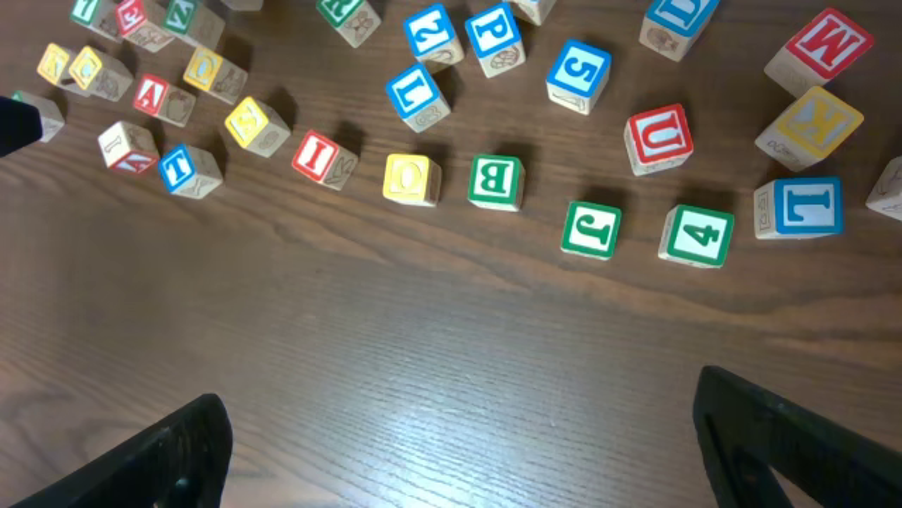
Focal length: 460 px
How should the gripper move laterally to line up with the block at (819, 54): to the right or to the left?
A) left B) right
B
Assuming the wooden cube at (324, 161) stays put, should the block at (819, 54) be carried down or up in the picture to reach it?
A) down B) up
A
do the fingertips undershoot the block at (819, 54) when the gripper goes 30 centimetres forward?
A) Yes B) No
B
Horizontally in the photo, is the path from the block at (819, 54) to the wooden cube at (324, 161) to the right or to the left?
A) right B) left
B
